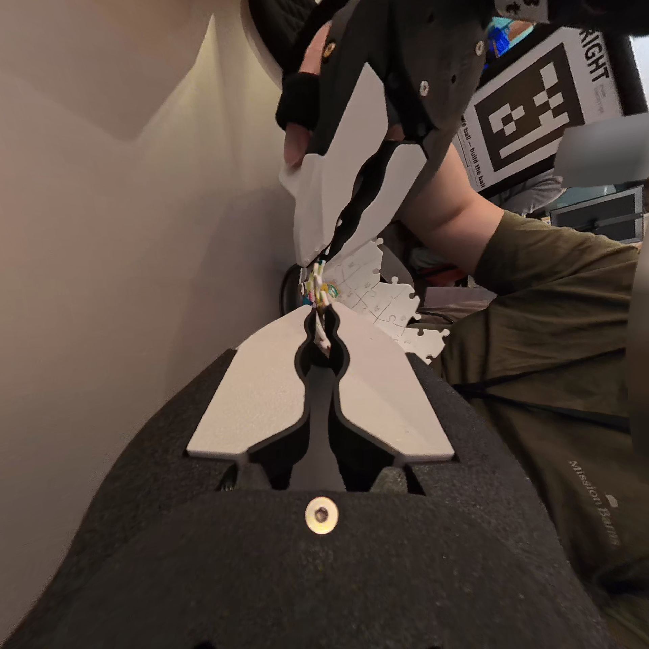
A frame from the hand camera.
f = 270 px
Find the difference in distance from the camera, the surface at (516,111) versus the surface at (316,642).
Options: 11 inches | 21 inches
21 inches
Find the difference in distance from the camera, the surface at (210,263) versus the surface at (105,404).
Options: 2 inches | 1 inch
2 inches
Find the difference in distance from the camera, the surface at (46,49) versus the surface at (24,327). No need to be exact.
1 inch
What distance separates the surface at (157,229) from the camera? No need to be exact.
6 inches
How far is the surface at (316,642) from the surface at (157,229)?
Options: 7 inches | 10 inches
7 inches
